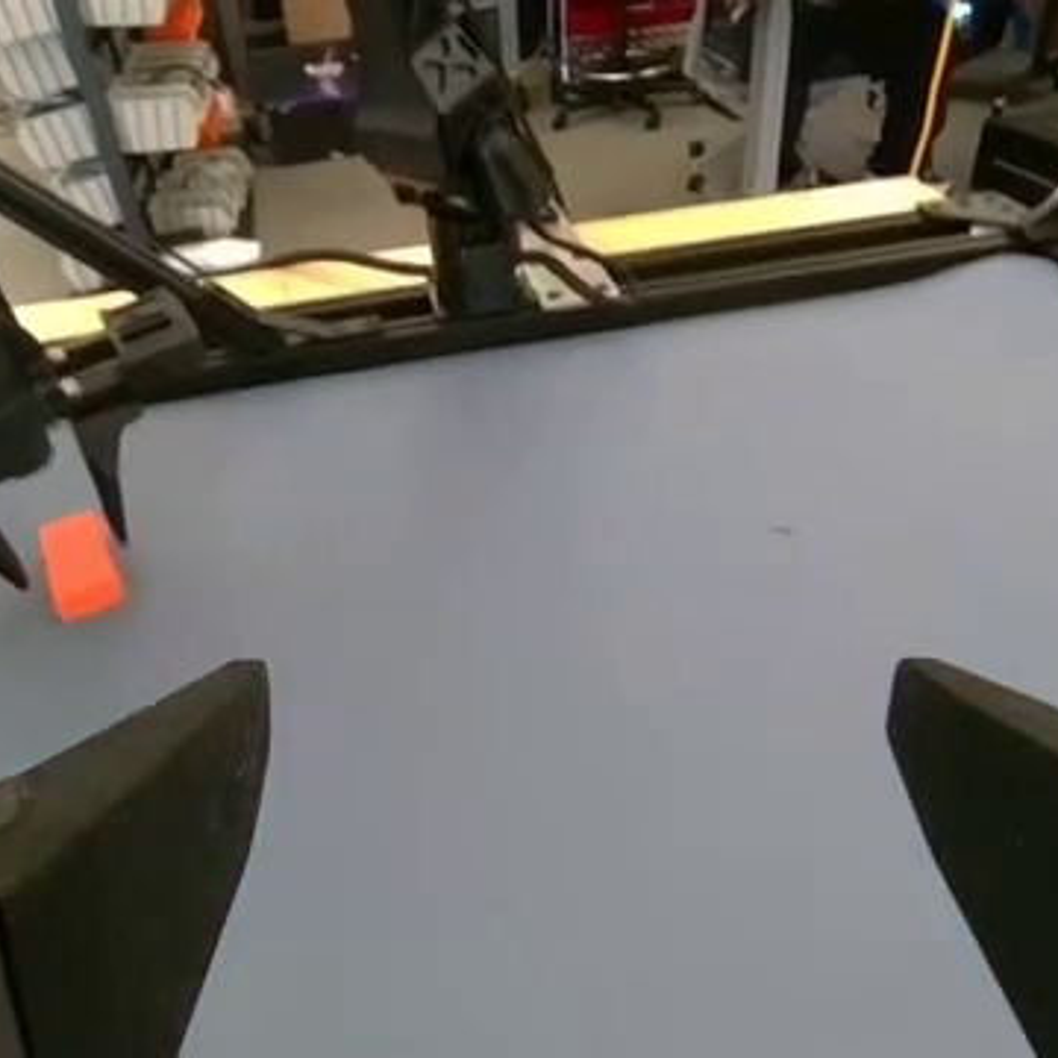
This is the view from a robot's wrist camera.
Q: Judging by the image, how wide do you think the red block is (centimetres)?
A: Looks like 3.1 centimeters.
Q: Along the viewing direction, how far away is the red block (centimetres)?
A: Estimated at 42.1 centimeters.
